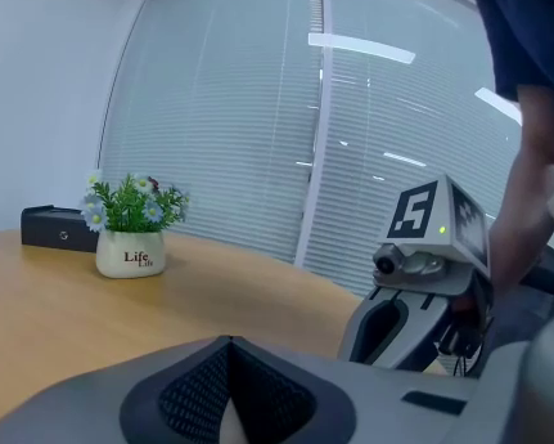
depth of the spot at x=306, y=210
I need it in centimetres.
Somewhere near 71cm.
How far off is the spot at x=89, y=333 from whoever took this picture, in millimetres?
Close to 115mm.
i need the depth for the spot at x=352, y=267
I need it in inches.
Maybe 28in.
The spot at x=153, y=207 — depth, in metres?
Around 0.25m.
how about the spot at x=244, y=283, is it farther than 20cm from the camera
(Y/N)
Y
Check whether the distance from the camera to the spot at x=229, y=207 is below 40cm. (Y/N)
N
